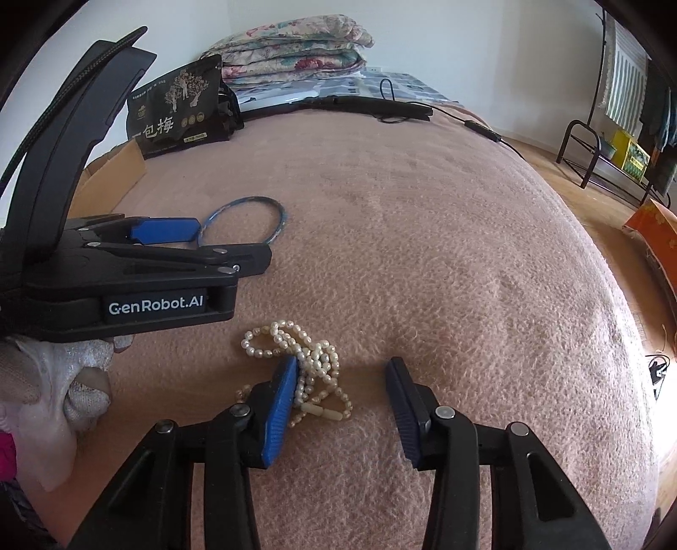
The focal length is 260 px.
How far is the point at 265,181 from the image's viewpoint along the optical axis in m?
0.22

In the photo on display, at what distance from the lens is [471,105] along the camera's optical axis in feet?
3.88

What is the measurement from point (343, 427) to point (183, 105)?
0.48 metres

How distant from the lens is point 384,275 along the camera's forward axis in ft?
0.49

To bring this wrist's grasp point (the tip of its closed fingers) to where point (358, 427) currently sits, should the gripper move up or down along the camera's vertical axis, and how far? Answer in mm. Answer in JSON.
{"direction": "down", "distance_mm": 21}

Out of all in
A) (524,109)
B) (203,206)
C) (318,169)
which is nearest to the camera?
(203,206)

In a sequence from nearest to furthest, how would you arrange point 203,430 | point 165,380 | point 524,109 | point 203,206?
1. point 203,430
2. point 165,380
3. point 203,206
4. point 524,109

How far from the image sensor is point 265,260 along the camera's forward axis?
5.94 inches

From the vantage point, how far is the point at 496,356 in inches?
4.56

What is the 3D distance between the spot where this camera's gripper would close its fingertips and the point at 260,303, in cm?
5.7

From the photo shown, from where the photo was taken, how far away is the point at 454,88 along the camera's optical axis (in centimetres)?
111.6

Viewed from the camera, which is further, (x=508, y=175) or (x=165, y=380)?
(x=508, y=175)

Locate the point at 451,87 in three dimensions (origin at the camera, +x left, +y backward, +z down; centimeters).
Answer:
(-68.5, -111.4, -126.8)

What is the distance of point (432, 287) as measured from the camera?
14.4 cm

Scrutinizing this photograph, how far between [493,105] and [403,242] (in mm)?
1823

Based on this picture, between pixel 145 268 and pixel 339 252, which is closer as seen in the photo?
pixel 145 268

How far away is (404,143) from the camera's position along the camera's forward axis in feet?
0.90

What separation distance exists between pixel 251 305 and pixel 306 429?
0.07 m

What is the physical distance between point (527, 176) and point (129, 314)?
15.19 inches

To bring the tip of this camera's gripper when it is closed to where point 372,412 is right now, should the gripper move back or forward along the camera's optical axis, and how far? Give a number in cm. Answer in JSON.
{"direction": "back", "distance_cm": 2.3}

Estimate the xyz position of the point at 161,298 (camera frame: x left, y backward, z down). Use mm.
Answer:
(59, -71, 2)

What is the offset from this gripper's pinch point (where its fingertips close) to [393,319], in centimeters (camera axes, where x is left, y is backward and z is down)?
(-2.7, -0.4, -2.3)

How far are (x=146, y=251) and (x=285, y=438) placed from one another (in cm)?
9.4

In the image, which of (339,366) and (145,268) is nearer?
(145,268)

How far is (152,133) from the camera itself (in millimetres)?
305

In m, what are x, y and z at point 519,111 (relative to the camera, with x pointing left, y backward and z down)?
(-1.212, -1.111, -1.235)

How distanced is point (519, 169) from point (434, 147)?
12.0 cm
